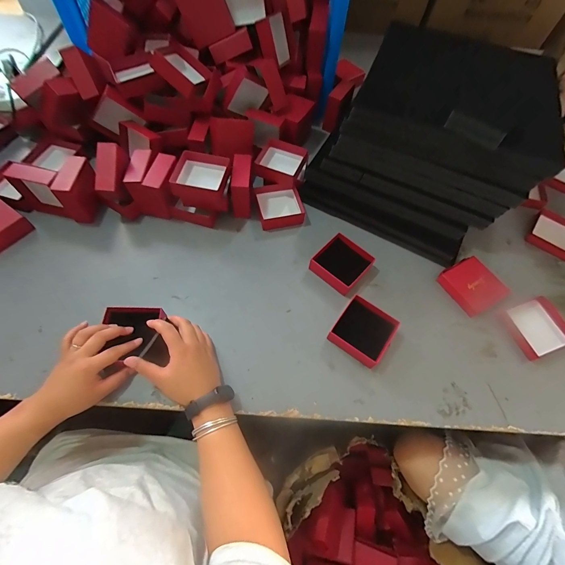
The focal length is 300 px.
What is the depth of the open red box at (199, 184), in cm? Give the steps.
Edge pixels: (169, 180), (228, 180)
Physical size ≈ 11.3 cm
Apparent size = 228 − 169 = 59 px
Depth = focal length × physical size ÷ apparent size = 300 × 11.3 ÷ 59 = 57.5 cm
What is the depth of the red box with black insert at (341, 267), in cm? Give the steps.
Edge pixels: (320, 248), (360, 279)
Physical size ≈ 9.4 cm
Apparent size = √((360 − 320)² + (279 − 248)²) = 51 px
Depth = focal length × physical size ÷ apparent size = 300 × 9.4 ÷ 51 = 55.3 cm
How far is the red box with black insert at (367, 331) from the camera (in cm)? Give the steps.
Edge pixels: (339, 316), (387, 348)
Physical size ≈ 9.7 cm
Apparent size = √((387 − 339)² + (348 − 316)²) = 58 px
Depth = focal length × physical size ÷ apparent size = 300 × 9.7 ÷ 58 = 50.2 cm
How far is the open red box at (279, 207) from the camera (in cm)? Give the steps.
Edge pixels: (275, 184), (285, 227)
Physical size ≈ 9.2 cm
Apparent size = √((285 − 275)² + (227 − 184)²) = 44 px
Depth = focal length × physical size ÷ apparent size = 300 × 9.2 ÷ 44 = 62.7 cm
